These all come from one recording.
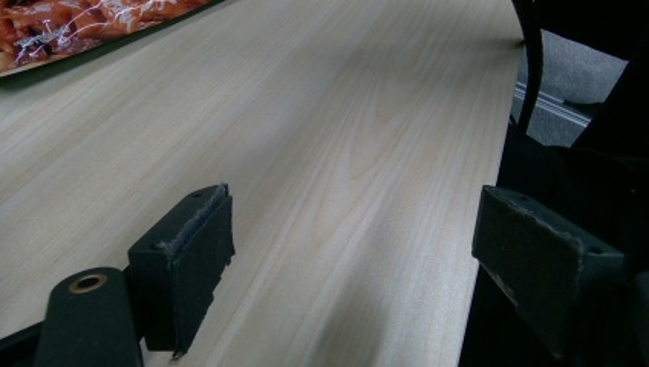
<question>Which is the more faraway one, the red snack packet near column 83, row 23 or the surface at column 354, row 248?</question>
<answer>red snack packet near column 83, row 23</answer>
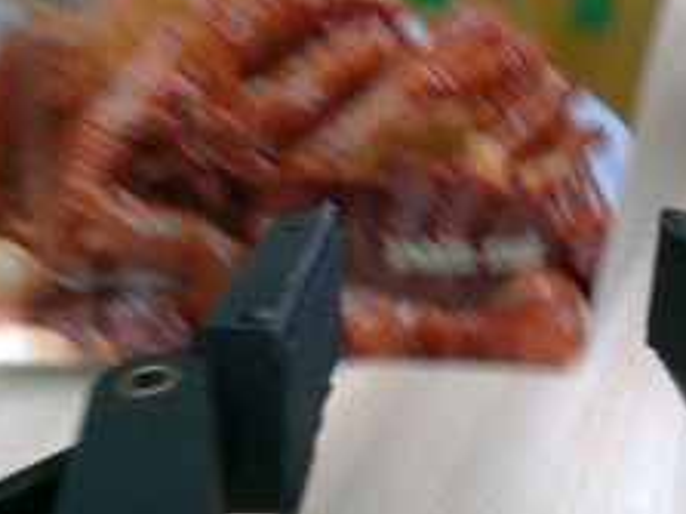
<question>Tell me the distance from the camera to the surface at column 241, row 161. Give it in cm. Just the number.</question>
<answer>15.7</answer>
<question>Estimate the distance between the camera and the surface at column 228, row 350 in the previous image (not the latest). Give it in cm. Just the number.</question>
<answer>11.8</answer>
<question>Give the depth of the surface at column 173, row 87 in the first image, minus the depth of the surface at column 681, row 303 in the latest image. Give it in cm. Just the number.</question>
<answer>9.0</answer>
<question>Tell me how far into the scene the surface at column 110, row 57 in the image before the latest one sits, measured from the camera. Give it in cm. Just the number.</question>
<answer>18.1</answer>
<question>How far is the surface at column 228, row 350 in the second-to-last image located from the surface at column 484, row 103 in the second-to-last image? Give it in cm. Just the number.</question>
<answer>19.6</answer>
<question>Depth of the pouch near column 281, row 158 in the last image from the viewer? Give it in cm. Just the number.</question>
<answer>15.6</answer>
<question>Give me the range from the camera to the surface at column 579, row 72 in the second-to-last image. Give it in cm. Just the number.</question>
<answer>131.4</answer>
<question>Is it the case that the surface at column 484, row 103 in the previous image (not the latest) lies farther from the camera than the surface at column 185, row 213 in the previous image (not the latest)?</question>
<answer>Yes</answer>
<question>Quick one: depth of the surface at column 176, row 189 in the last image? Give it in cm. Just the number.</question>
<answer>16.1</answer>
